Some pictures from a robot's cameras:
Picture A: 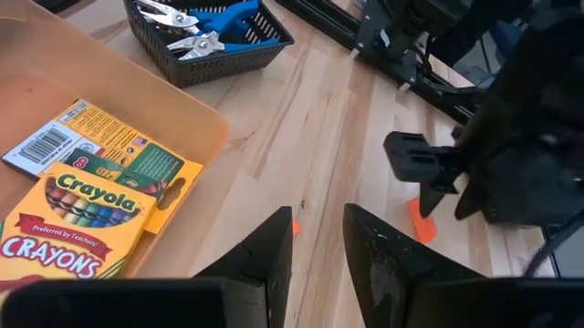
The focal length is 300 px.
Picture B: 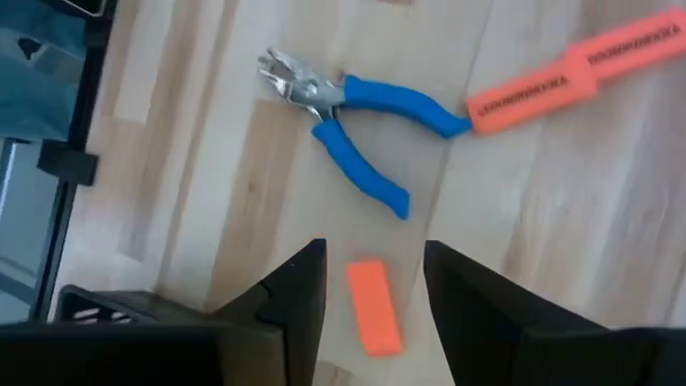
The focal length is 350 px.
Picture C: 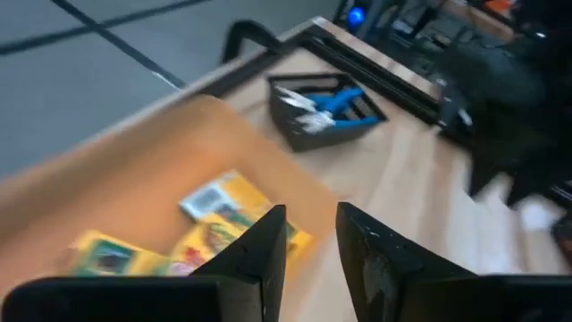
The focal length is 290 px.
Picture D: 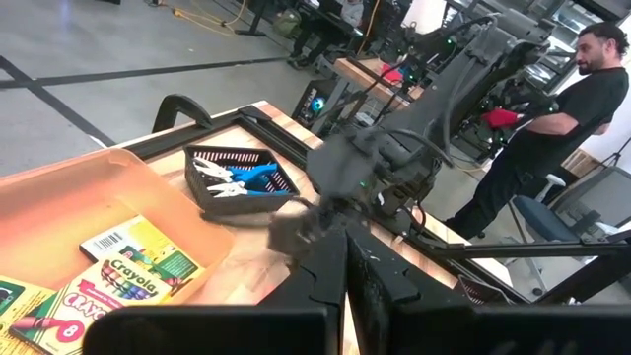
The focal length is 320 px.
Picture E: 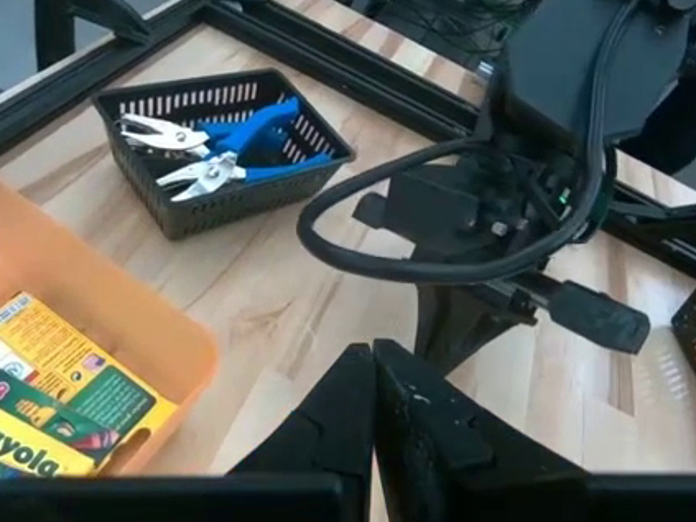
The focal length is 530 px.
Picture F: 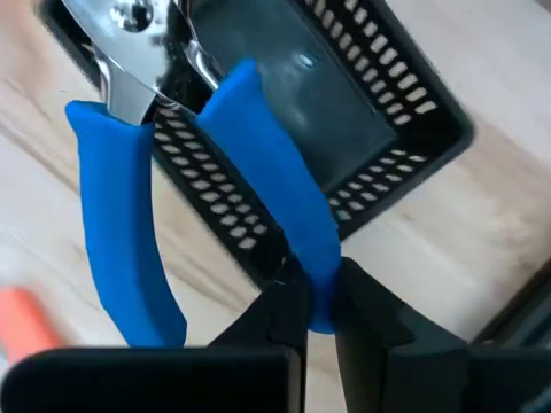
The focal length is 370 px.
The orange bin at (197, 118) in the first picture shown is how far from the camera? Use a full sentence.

The picture puts the orange bin at (197, 118) in the first picture shown at a depth of 0.248 m.

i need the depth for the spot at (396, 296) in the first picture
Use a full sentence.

The estimated depth of the spot at (396, 296) in the first picture from the camera is 0.065 m.

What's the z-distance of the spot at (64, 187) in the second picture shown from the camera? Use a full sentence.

The camera's distance to the spot at (64, 187) in the second picture shown comes out to 0.280 m.

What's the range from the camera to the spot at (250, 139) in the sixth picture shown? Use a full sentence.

The spot at (250, 139) in the sixth picture shown sits 0.080 m from the camera.

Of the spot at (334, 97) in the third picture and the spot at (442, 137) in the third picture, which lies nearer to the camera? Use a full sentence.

Of the spot at (442, 137) in the third picture and the spot at (334, 97) in the third picture, the one nearer the lens is the spot at (334, 97) in the third picture.

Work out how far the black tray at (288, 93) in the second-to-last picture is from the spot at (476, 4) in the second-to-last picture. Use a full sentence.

From the black tray at (288, 93) in the second-to-last picture to the spot at (476, 4) in the second-to-last picture it is 2.736 m.

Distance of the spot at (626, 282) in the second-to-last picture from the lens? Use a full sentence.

The depth of the spot at (626, 282) in the second-to-last picture is 0.520 m.

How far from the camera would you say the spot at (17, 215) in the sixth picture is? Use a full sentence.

From where the picture was taken, the spot at (17, 215) in the sixth picture is about 0.222 m away.

